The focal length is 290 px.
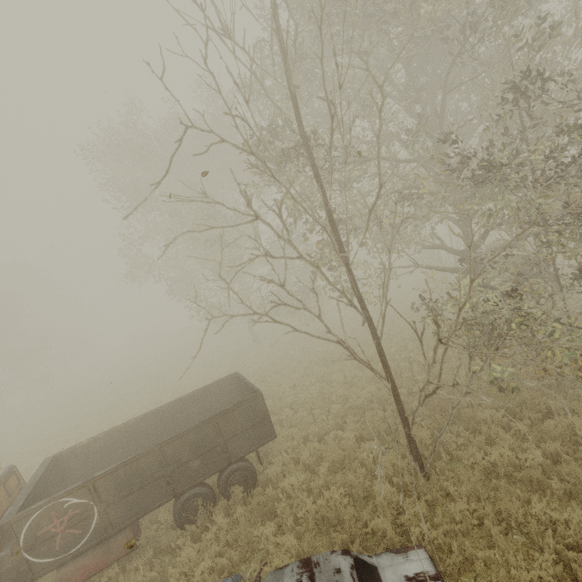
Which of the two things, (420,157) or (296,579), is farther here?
(420,157)

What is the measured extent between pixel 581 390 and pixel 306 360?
1115 cm

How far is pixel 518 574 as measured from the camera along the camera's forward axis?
4.43 metres

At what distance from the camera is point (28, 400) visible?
28.3 metres

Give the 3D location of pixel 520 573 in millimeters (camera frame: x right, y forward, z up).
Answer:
(3538, 4484, -4351)

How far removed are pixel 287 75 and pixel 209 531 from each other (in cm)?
999

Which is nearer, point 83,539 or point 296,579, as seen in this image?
point 296,579

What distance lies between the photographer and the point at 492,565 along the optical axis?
4719 mm

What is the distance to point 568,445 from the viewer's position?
6449mm

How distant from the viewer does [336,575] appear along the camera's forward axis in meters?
4.28

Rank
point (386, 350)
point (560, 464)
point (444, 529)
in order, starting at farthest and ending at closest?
point (386, 350) > point (560, 464) > point (444, 529)

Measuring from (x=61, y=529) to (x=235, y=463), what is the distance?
3888mm

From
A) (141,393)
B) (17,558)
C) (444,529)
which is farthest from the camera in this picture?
(141,393)

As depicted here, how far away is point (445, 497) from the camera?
6.34 m

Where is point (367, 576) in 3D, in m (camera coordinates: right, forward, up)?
(1.21, 4.59, -4.49)

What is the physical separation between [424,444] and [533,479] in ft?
7.43

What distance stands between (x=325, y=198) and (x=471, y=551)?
22.7ft

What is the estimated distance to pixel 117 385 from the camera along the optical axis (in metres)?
24.1

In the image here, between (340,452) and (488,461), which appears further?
(340,452)

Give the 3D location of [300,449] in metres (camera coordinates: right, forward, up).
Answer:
(0.28, 8.67, -4.73)

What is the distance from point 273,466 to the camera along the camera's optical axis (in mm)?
8586

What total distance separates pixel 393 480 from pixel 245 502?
13.2 feet

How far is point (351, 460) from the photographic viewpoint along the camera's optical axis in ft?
25.0
